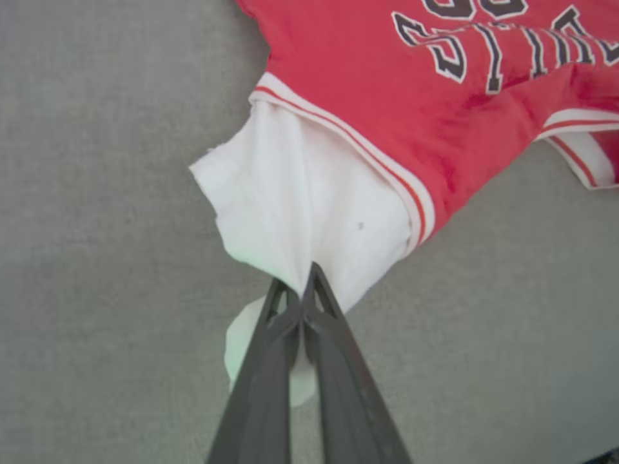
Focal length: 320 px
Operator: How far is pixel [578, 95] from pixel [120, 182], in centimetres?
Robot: around 30.1 centimetres
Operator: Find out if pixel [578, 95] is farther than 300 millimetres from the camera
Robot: nope
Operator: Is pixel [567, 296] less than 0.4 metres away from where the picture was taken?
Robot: yep
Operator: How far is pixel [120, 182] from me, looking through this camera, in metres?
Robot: around 0.190 metres
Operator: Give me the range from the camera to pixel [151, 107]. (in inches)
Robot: around 7.9 inches
